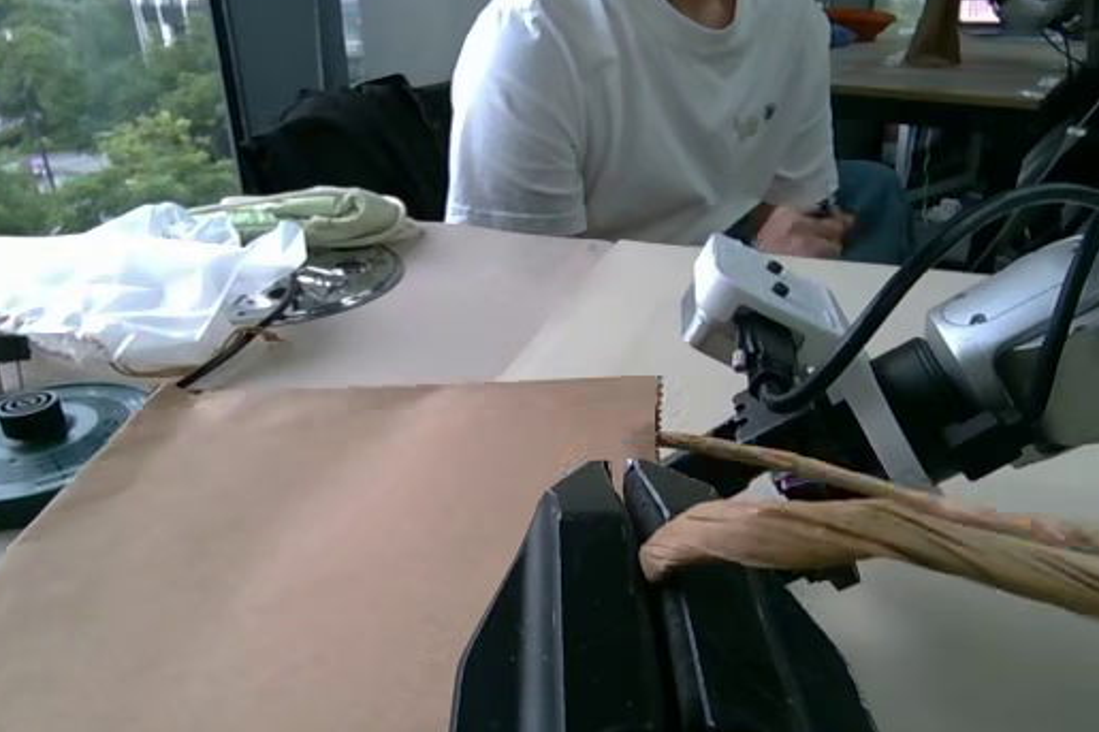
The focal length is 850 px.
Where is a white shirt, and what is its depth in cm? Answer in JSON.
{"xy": [611, 118], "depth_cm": 81.5}
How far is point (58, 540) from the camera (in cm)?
18.6
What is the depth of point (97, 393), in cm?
42.2
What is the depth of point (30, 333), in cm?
45.3
